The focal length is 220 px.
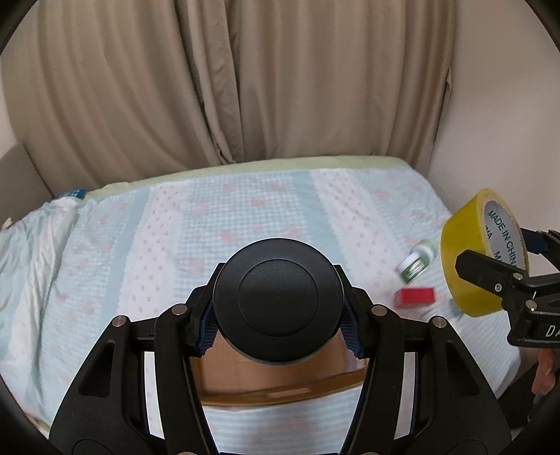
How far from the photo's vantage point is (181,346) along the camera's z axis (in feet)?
0.18

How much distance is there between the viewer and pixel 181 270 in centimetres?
49.1

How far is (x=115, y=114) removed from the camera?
1.844 ft

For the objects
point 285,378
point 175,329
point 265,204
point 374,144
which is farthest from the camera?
point 374,144

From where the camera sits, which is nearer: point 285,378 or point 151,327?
point 151,327

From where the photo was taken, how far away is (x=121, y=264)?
19.08 inches

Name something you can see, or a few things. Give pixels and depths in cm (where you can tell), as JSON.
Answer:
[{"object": "roll", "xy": [465, 236]}, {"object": "red box", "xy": [417, 296], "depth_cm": 40.1}, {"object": "black-capped jar", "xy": [278, 301], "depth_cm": 7.9}, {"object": "bedspread", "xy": [175, 245], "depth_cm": 54.3}, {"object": "open cardboard box", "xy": [280, 380], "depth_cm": 32.3}]

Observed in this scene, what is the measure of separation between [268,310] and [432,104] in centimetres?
104.0

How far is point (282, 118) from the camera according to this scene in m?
0.76

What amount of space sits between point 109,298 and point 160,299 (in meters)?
0.17

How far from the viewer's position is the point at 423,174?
2.951 ft

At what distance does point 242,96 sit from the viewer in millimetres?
703

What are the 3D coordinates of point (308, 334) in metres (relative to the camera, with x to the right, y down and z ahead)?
(0.011, 0.045, 0.073)

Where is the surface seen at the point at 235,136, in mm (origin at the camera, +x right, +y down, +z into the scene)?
(-183, -323, 825)

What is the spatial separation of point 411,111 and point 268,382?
3.592 feet

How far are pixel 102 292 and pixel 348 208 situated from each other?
2.534 ft

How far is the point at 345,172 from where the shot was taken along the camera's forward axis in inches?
30.15

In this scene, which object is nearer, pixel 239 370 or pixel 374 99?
pixel 239 370
